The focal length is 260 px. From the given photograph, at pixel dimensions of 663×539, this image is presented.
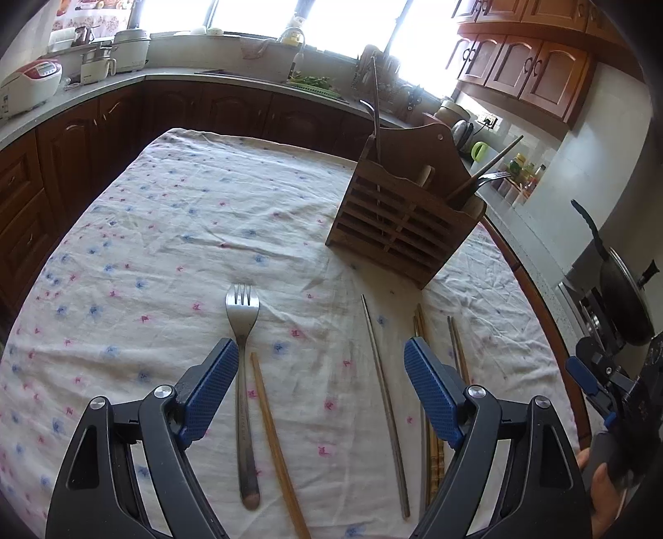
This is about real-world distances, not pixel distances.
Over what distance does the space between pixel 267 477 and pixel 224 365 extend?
0.10 m

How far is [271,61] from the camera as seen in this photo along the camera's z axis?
1.19 meters

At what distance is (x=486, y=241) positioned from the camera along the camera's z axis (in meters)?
0.52

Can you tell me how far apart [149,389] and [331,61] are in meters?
1.80

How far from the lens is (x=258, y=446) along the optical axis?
0.14 meters

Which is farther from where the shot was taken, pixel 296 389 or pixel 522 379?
pixel 522 379

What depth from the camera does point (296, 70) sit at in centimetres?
117.3

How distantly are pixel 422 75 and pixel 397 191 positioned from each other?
1.91m

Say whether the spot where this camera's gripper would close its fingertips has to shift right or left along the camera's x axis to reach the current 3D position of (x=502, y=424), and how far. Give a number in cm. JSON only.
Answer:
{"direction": "right", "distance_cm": 6.0}

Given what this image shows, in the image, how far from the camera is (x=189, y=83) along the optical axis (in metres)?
0.85

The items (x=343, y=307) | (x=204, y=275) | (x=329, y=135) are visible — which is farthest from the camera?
(x=329, y=135)

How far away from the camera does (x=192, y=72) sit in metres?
0.89

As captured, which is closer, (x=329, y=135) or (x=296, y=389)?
(x=296, y=389)

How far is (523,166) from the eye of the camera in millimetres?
906

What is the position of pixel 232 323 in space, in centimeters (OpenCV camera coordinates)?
(-6.7, 4.0, 18.8)

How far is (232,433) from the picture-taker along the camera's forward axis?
0.14 metres

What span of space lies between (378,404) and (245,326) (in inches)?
4.97

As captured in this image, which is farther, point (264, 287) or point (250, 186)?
point (250, 186)

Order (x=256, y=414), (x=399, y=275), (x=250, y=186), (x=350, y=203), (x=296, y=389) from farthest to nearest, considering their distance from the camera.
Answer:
(x=250, y=186)
(x=399, y=275)
(x=350, y=203)
(x=296, y=389)
(x=256, y=414)

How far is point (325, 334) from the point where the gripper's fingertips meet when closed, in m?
0.09

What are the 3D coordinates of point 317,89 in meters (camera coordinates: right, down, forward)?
(-0.007, -0.909, 1.039)

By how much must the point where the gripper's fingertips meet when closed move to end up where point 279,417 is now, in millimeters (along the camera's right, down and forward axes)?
(-28, 69, 29)

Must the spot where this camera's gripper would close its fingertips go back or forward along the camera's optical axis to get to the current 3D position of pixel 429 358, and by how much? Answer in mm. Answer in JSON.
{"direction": "back", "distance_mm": 36}

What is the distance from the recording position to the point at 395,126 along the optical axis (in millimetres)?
1087

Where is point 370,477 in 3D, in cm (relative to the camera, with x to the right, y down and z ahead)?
(3.8, 15.3, 14.2)

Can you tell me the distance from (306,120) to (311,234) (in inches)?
40.09

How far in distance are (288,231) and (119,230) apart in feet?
0.67
